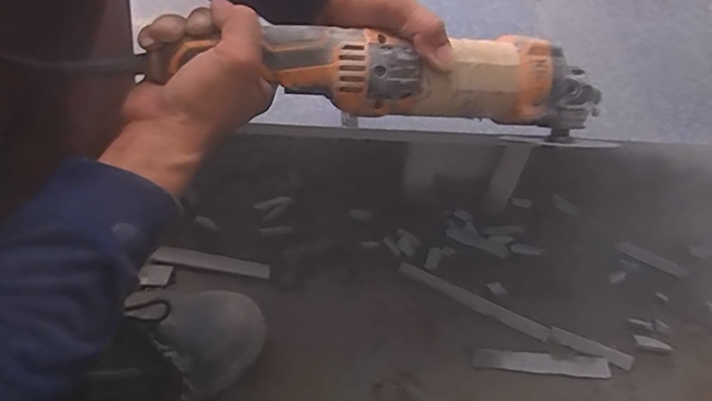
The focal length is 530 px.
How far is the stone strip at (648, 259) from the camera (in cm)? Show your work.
Endpoints: (617, 243), (685, 275)
True span ≈ 9.5 cm
Apparent span = √((685 - 617)² + (275 - 243)²) = 75 px
Distance from the camera = focal length × true span / apparent span = 530 × 9.5 / 75 = 67.1 cm
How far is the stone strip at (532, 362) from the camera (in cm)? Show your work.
Endpoints: (472, 358), (609, 369)
True span ≈ 15.4 cm
Apparent span = √((609 - 472)² + (369 - 358)²) = 137 px
Distance from the camera = focal length × true span / apparent span = 530 × 15.4 / 137 = 59.6 cm
